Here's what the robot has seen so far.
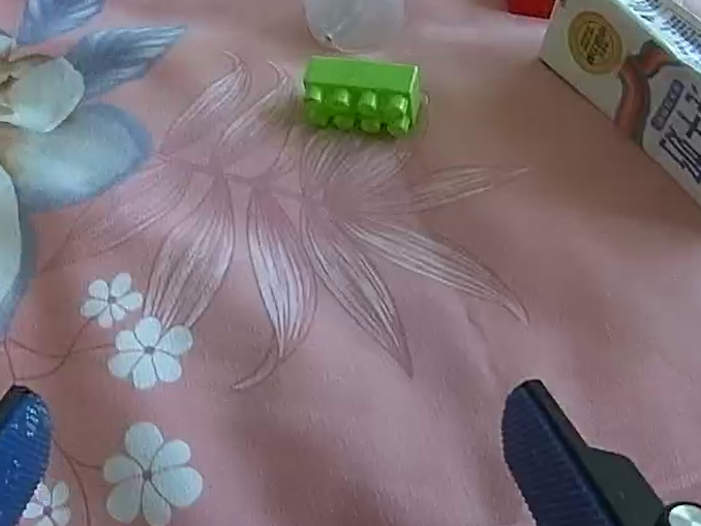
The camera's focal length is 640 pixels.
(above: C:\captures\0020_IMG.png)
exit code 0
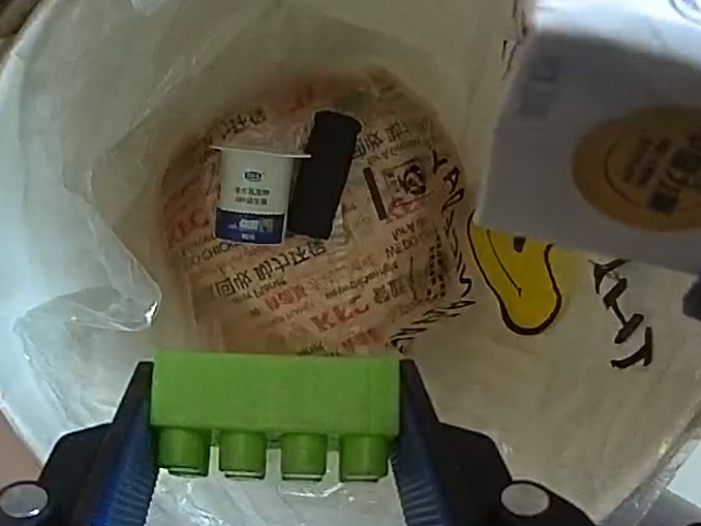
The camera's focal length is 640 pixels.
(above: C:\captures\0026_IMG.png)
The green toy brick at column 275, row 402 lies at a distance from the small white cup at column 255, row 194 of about 12in.
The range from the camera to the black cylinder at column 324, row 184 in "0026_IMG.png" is 17in.
